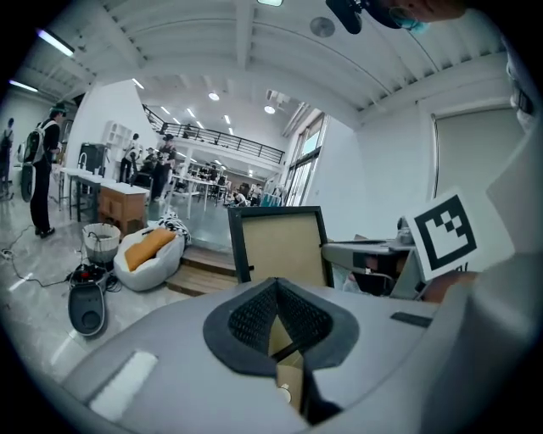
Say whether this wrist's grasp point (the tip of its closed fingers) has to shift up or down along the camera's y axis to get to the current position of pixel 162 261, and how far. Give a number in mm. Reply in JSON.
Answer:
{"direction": "down", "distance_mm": 356}

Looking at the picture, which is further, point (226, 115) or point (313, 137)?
point (226, 115)

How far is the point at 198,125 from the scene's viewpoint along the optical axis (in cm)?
533.2

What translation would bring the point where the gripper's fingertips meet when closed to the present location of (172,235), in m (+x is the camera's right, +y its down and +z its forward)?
(-0.993, 0.149, 0.953)

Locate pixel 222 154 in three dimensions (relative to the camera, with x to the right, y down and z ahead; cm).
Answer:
(-264.0, -316.5, 611.9)

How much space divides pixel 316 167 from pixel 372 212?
200.2 cm

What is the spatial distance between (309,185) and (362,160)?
6.910 feet

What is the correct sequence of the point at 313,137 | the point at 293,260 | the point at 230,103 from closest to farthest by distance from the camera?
the point at 293,260 < the point at 313,137 < the point at 230,103

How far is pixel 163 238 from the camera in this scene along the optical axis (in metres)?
0.987

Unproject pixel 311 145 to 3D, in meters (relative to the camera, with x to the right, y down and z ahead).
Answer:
(1.460, -2.618, 4.368)

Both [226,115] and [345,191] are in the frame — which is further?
[226,115]

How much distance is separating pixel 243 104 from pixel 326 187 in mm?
6271

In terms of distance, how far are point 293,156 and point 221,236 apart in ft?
18.698

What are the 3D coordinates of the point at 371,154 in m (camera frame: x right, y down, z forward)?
(1.320, -0.810, 1.381)

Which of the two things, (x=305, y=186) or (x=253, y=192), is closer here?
(x=305, y=186)

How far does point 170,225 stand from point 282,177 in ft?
18.663

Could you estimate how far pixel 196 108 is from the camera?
15.393 feet

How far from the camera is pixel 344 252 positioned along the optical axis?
0.490 feet

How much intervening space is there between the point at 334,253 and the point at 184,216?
2.764m

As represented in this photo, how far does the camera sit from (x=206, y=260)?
4.510 ft

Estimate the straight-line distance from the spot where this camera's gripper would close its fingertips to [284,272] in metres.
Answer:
0.048

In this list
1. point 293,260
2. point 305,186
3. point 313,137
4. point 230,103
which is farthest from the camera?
point 230,103

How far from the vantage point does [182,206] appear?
284.2cm

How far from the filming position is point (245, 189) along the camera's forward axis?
6092 millimetres

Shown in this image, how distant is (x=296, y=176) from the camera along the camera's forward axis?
5.020 metres

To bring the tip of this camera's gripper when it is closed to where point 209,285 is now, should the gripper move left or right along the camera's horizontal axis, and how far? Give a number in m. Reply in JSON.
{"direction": "left", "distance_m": 0.654}

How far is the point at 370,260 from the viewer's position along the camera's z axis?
0.389ft
